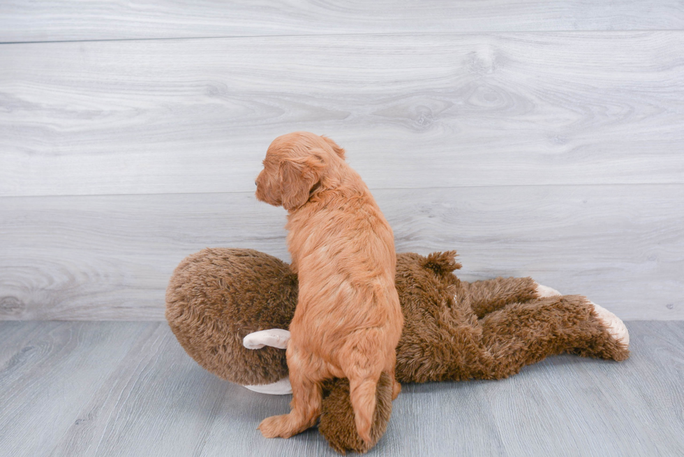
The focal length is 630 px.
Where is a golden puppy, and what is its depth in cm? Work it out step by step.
Location: (331, 278)
Opposite edges: (317, 136), (365, 439)
Apparent size = √((365 - 317)² + (439 - 136)²) = 307 px
True size ≈ 30.6 cm
Distance = focal length × true size / apparent size = 630 × 30.6 / 307 = 62.8 cm
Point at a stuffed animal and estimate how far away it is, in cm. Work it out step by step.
Location: (431, 339)
Opposite edges: (169, 321), (627, 335)
Apparent size = √((627 - 169)² + (335 - 321)²) = 458 px
True size ≈ 53.4 cm
Distance = focal length × true size / apparent size = 630 × 53.4 / 458 = 73.5 cm
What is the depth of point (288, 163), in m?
0.632
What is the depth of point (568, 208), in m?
0.845
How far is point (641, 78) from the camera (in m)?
0.809
